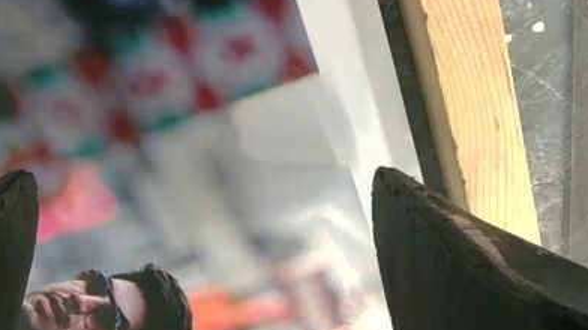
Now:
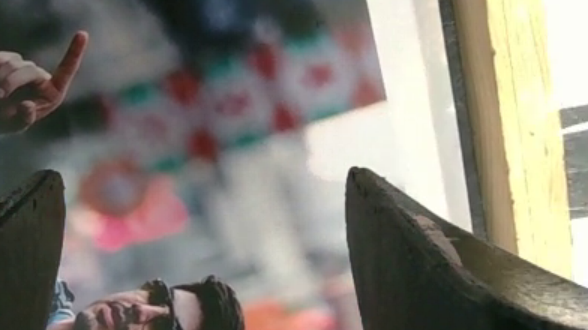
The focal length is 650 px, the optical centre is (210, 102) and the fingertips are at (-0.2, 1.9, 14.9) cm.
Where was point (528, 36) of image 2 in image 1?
out of view
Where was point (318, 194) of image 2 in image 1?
[255, 176]
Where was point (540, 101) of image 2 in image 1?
[488, 67]
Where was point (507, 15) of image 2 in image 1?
out of view
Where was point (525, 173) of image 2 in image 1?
[474, 148]
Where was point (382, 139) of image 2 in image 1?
[318, 115]
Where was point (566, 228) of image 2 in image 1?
[529, 205]
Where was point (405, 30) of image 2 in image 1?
out of view
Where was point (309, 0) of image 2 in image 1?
out of view
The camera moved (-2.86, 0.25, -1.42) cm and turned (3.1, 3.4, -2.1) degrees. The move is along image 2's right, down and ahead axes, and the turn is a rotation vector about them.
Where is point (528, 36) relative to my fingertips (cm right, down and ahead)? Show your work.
Match in image 1: out of view, so can't triangulate
Estimated depth ≈ 14.6 cm
Right of the camera = (x - centre x) * depth / focal length = (528 - 210) * 14.6 / 650 = 7.1 cm
Down from the camera = (y - centre y) * depth / focal length = (36 - 102) * 14.6 / 650 = -1.5 cm
Offset = (right, down, depth) - fingertips = (7.1, -1.5, 14.6) - (-0.2, 1.9, 14.9) = (7.3, -3.4, -0.3) cm
Between the fingers? no
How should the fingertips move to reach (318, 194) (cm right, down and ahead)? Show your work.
Match in image 1: (255, 176)
Lens distortion: small
Without the rotation = (255, 176) rotated by (-3.1, -3.4, 2.1) degrees = (213, 213)
Shift in x = 213 - 318 = -105 px
Pixels from centre = 213 - 210 = 3 px
Depth = (focal length * move right - pixels from centre * move ahead) / shift = (650 * (-2.86) - 3 * (-1.42)) / (-105) = (-1859 - (-4.26)) / (-105) = -1854.74 / (-105) = 17.7 cm
Right of the camera = (x - centre x) * depth / focal length = (318 - 210) * 17.7 / 650 = 2.9 cm
Down from the camera = (y - centre y) * depth / focal length = (194 - 102) * 17.7 / 650 = 2.5 cm
Offset = (right, down, depth) - fingertips = (2.9, 2.5, 17.7) - (-0.2, 1.9, 14.9) = (3.1, 0.6, 2.8) cm
Between the fingers? no
